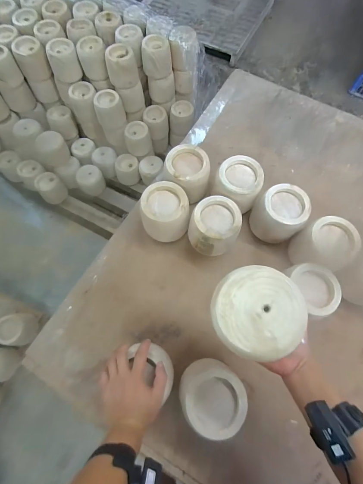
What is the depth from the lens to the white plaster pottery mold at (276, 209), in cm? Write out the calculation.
Opposite edges: (250, 213), (310, 213)
Actual size parallel to the image plane ≈ 17.3 cm
Size in the image = 310 - 250 = 60 px
Focal length ≈ 250 px
Depth = focal length × actual size / size in the image = 250 × 17.3 / 60 = 72.1 cm
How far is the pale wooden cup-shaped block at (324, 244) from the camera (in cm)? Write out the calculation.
Opposite edges: (289, 244), (361, 243)
Actual size parallel to the image plane ≈ 19.7 cm
Size in the image = √((361 - 289)² + (244 - 243)²) = 72 px
Depth = focal length × actual size / size in the image = 250 × 19.7 / 72 = 68.4 cm
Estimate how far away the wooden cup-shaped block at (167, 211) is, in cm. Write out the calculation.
Opposite edges: (164, 181), (164, 242)
Actual size parallel to the image plane ≈ 17.3 cm
Size in the image = 242 - 181 = 61 px
Depth = focal length × actual size / size in the image = 250 × 17.3 / 61 = 70.9 cm
